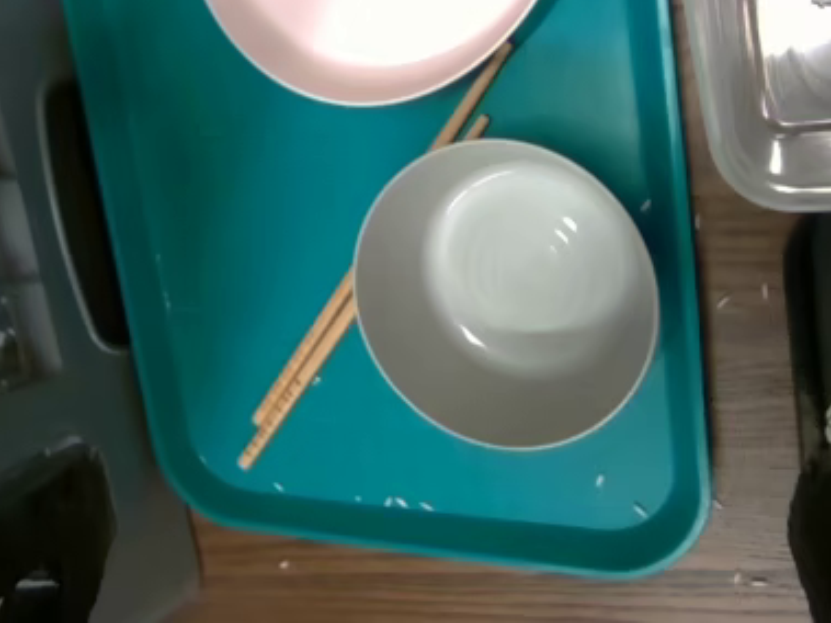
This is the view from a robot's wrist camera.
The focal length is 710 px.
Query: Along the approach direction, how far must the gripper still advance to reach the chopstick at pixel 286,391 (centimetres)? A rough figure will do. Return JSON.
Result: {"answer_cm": 23}
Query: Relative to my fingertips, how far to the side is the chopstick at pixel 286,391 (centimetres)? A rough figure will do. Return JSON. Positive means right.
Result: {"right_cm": -9}
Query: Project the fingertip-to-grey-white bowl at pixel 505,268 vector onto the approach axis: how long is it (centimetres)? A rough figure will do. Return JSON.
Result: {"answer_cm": 20}
